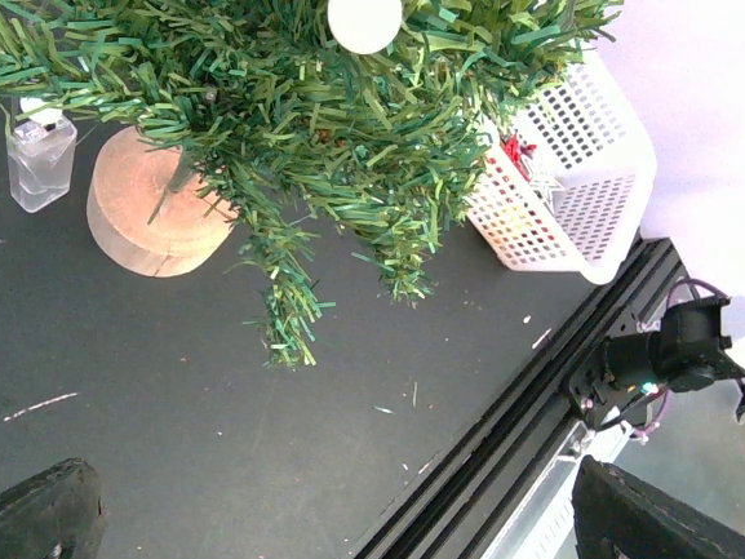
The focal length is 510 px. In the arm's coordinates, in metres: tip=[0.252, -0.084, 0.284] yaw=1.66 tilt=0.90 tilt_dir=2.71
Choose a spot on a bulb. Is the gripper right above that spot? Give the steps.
Bulb: at (363, 25)
Spot straight below the gripper: (115, 473)
Offset right in the image: about -0.004 m
Offset up in the image: about 0.095 m
Image right, in the arm's axes = (cos(yaw), sin(yaw)) = (cos(1.66), sin(1.66)) = (-0.089, 0.996)
Image up, in the arm's axes = (-sin(yaw), cos(yaw)) = (-0.996, -0.089)
Move = offset right * image right + offset up * image up = -0.004 * (-0.089, 0.996) + 0.095 * (-0.996, -0.089) = (-0.094, -0.012) m
Target = tip + move = (0.252, -0.084) + (-0.094, -0.012) = (0.158, -0.096) m
Length of the move = sqrt((-0.094)^2 + (-0.012)^2) = 0.095 m
Lined up (within 0.02 m)? 0.095 >= 0.02, so no
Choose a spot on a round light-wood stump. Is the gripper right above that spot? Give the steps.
Round light-wood stump: at (171, 245)
Spot straight below the gripper: (115, 473)
Offset right in the image: about 0.010 m
Offset up in the image: about 0.141 m
Image right, in the arm's axes = (cos(yaw), sin(yaw)) = (cos(1.66), sin(1.66)) = (-0.089, 0.996)
Image up, in the arm's axes = (-sin(yaw), cos(yaw)) = (-0.996, -0.089)
Move = offset right * image right + offset up * image up = 0.010 * (-0.089, 0.996) + 0.141 * (-0.996, -0.089) = (-0.141, -0.003) m
Target = tip + move = (0.252, -0.084) + (-0.141, -0.003) = (0.111, -0.087) m
Length of the move = sqrt((-0.141)^2 + (-0.003)^2) = 0.141 m
Lined up (within 0.02 m)? 0.141 >= 0.02, so no
